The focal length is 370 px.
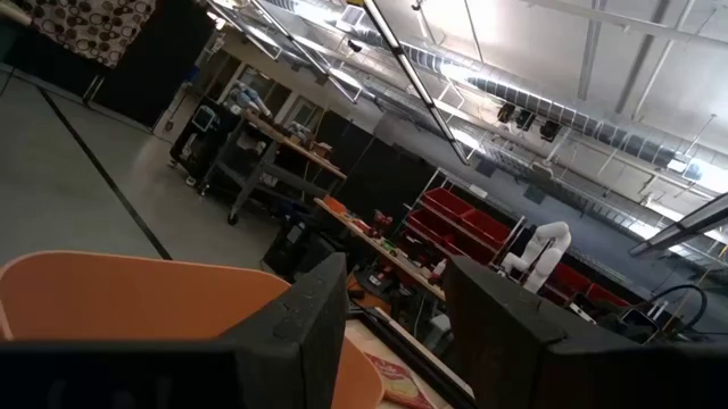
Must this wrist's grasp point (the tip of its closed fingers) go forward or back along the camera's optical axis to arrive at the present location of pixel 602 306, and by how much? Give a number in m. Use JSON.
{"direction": "forward", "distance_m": 0.476}

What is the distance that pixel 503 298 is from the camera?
0.08m

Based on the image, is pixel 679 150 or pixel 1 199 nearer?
pixel 1 199

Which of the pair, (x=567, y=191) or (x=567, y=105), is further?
(x=567, y=191)

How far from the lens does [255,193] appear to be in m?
4.47

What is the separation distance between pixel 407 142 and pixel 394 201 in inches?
39.83

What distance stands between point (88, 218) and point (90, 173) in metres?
0.82

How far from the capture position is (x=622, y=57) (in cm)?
294.9

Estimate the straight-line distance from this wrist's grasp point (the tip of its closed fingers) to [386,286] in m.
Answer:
3.18

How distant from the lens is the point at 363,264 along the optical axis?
3.39 meters

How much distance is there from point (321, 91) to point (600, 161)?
3635 millimetres

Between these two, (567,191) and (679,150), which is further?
(567,191)

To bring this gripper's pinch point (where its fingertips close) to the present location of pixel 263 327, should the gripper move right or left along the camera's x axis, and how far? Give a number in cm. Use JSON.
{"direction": "left", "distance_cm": 2.8}

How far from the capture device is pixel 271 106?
4921mm

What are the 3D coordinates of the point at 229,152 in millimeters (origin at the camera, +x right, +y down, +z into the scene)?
(-1586, -637, 4242)

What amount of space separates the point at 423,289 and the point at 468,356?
2900 mm

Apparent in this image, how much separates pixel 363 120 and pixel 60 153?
337.5cm

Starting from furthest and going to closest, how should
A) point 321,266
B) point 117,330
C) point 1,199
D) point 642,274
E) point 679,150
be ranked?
point 642,274, point 679,150, point 1,199, point 117,330, point 321,266

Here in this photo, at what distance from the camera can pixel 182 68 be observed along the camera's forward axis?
15.364 feet

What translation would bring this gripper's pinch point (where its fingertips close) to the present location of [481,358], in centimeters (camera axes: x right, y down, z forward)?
(1.5, 1.4, -2.9)

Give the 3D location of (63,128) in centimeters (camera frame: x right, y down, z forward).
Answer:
(-292.0, -76.1, 350.3)

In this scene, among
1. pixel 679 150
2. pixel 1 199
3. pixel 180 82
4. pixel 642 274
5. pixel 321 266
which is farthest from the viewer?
pixel 180 82

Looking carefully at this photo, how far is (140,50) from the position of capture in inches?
174.45

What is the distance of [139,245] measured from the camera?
2508mm

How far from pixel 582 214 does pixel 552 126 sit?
1.16 metres

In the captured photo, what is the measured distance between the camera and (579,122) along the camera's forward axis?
3525mm

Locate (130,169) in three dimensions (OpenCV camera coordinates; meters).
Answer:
(-2.300, -0.371, 3.554)
